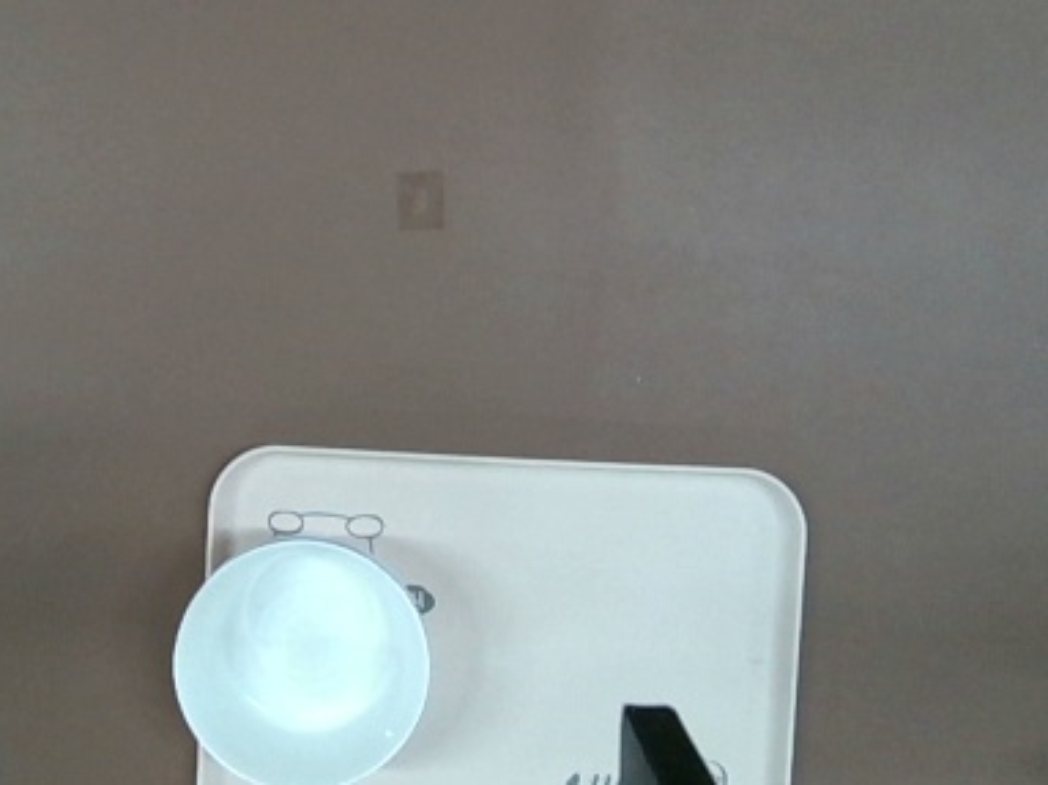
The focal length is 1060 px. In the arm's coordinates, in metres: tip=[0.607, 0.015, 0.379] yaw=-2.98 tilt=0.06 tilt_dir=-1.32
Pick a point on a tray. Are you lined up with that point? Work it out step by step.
Tray: at (644, 619)
Going straight down, the gripper lands at: (364, 426)
Offset right in the picture ≈ 0.143 m
Offset up in the picture ≈ -0.103 m
Picture right, in the arm's axes = (cos(yaw), sin(yaw)) = (cos(-2.98), sin(-2.98)) = (-0.987, -0.161)
Picture up, in the arm's axes = (-sin(yaw), cos(yaw)) = (0.161, -0.987)
Move = offset right × picture right + offset up × picture up = 0.143 × (-0.987, -0.161) + (-0.103) × (0.161, -0.987) = (-0.158, 0.079) m
Target = tip + move = (0.607, 0.015) + (-0.158, 0.079) = (0.449, 0.094) m
Distance to move = √((-0.158)² + 0.079²) = 0.177 m
Lined up (within 0.02 m)? 0.177 ≥ 0.02, so no
